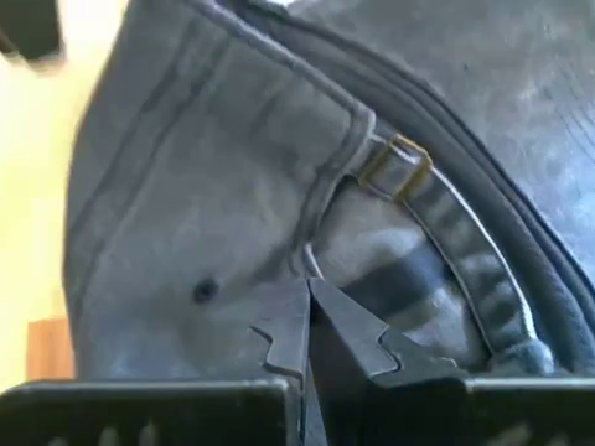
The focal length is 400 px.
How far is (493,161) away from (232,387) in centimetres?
15.0

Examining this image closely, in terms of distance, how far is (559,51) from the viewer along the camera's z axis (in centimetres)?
17.3

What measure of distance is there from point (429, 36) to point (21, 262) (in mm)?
185

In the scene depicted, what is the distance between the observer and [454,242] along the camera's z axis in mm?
147

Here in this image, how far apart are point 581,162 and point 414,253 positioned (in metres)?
0.08

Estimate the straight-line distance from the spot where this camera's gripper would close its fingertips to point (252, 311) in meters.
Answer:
0.04

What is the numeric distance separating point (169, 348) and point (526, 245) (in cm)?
13.0

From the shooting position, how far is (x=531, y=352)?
135 millimetres

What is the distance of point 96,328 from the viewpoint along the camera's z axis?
13.6cm

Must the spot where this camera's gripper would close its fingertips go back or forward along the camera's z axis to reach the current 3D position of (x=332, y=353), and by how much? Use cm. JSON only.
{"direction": "back", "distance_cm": 3.2}

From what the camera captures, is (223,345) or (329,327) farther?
(223,345)

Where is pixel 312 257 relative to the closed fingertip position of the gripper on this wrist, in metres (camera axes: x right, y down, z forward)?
(0.001, -0.006, 0.036)

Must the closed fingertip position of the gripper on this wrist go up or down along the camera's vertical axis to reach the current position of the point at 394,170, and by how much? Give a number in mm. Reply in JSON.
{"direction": "up", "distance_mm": 38}

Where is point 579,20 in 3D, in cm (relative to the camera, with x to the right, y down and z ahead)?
(11.8, -8.5, 17.6)

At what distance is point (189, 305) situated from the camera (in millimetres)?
143

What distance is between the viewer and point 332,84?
0.16 m

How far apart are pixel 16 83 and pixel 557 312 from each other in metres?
0.23

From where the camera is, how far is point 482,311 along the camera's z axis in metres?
0.14

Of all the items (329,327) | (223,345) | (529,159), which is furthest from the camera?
(529,159)

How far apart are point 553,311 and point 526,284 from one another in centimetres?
1.2

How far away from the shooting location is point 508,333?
13.8 centimetres

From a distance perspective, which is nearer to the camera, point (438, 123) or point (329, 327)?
point (329, 327)

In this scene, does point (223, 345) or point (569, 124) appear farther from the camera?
point (569, 124)

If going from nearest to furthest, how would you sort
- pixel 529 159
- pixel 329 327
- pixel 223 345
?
pixel 329 327
pixel 223 345
pixel 529 159

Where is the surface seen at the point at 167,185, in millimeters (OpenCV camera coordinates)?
(-50, -15, 152)

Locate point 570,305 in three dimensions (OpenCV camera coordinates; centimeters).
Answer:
(9.2, 2.8, 14.0)

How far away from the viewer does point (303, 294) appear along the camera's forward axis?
3.62 inches
